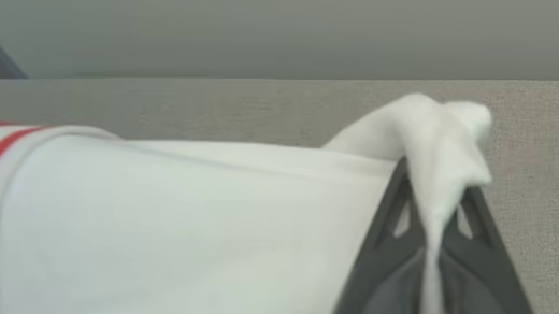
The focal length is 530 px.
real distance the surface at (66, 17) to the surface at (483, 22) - 63 centimetres
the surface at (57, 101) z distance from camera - 63 centimetres
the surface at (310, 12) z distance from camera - 74 centimetres
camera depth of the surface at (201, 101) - 58 centimetres
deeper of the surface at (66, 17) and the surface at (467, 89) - the surface at (66, 17)
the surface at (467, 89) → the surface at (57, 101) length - 44 centimetres
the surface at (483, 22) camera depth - 66 centimetres
